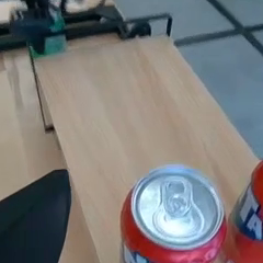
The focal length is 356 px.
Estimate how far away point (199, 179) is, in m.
0.22
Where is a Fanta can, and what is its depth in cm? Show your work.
Pixel: (171, 228)
Edges: (122, 239), (224, 239)
Span in pixels = 224 − 122 = 102 px
Physical span ≈ 6.0 cm
Distance from the camera = focal length × physical span ÷ span in pixels = 356 × 6.0 ÷ 102 = 20.9 cm
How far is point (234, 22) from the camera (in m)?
2.31
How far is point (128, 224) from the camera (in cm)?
20.7
